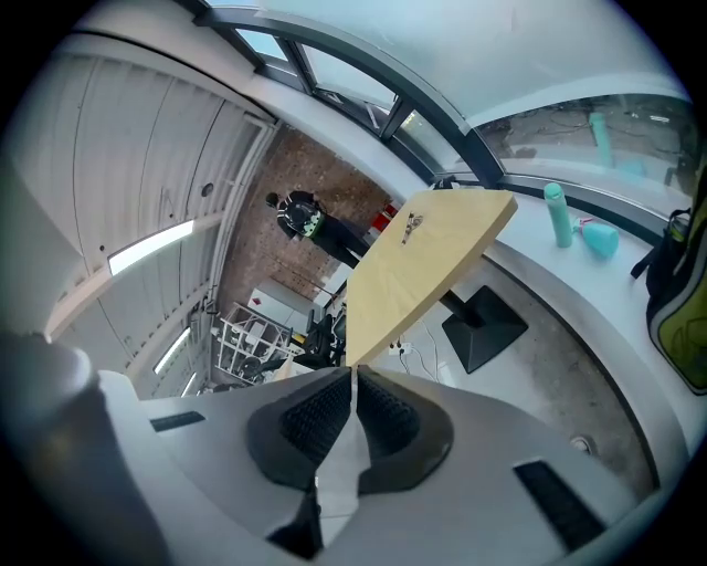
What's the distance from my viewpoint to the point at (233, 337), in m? 3.83 m
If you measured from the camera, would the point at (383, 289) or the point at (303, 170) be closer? the point at (383, 289)
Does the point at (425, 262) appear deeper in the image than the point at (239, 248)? no
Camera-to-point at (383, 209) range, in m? 2.92 m
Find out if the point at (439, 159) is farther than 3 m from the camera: no
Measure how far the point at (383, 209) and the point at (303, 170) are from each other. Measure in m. 1.62 m
